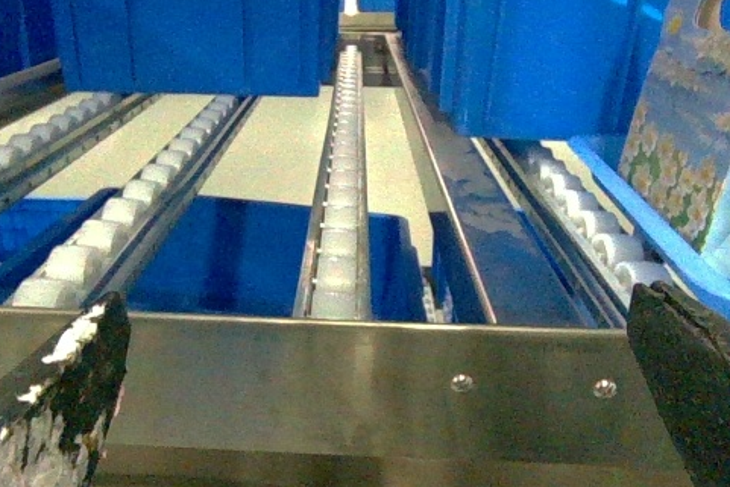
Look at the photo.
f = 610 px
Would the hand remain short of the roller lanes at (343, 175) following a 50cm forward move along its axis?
No
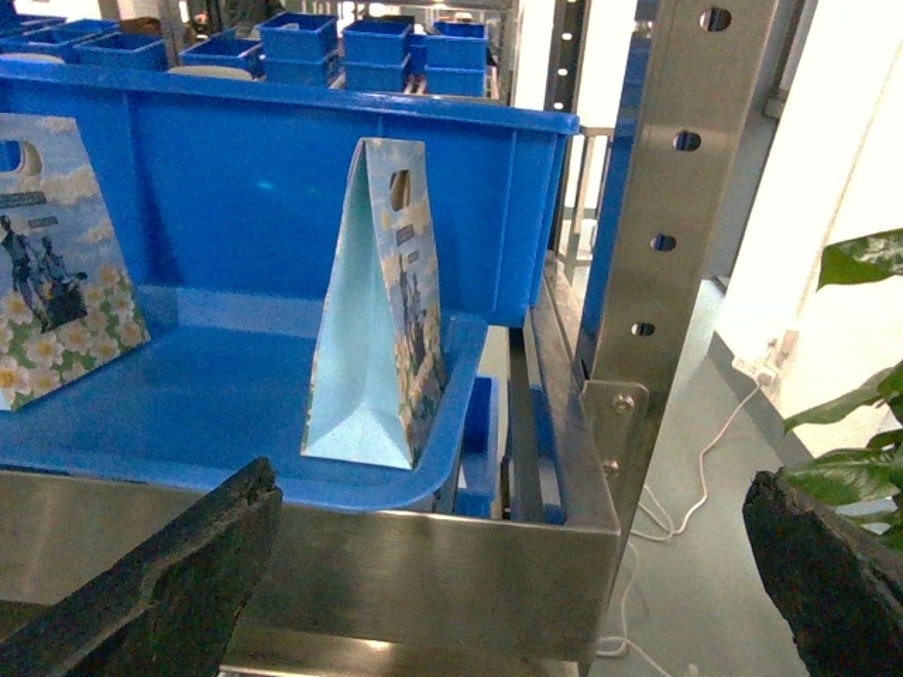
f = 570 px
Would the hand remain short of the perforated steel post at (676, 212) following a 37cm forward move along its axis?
No
